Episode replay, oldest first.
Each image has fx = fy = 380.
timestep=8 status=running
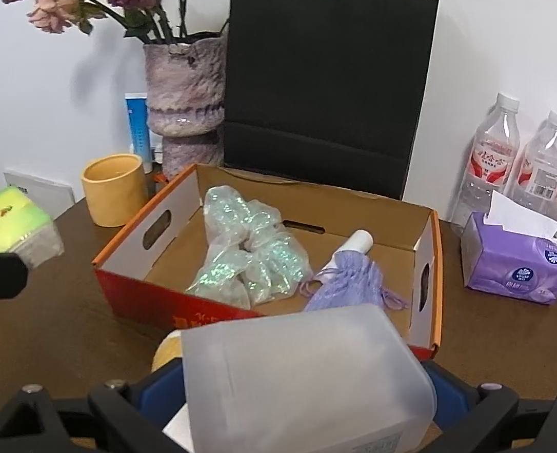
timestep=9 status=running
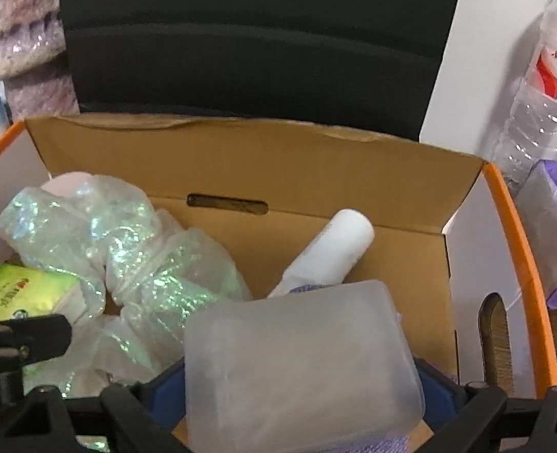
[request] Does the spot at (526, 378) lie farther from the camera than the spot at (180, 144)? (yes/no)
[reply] No.
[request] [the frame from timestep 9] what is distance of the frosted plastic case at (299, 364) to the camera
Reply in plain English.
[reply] Looking through the camera, the frosted plastic case at (299, 364) is about 115 mm away.
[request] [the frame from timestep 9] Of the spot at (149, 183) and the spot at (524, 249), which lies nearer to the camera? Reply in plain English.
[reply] Of the spot at (524, 249) and the spot at (149, 183), the one nearer the lens is the spot at (524, 249).
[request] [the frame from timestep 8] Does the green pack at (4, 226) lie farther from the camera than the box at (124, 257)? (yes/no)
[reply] No.
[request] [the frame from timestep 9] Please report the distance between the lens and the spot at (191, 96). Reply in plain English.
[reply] The spot at (191, 96) appears at a camera distance of 240 mm.
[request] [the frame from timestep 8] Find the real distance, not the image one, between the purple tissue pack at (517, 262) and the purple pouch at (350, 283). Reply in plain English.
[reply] The purple tissue pack at (517, 262) and the purple pouch at (350, 283) sit about 212 mm from each other.
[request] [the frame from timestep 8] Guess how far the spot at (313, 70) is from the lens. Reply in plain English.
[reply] The spot at (313, 70) is at a depth of 435 mm.
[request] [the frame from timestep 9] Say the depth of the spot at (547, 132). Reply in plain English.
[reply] The camera's distance to the spot at (547, 132) comes out to 234 mm.
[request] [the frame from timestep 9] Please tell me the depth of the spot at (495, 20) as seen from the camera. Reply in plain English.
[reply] Looking through the camera, the spot at (495, 20) is about 243 mm away.
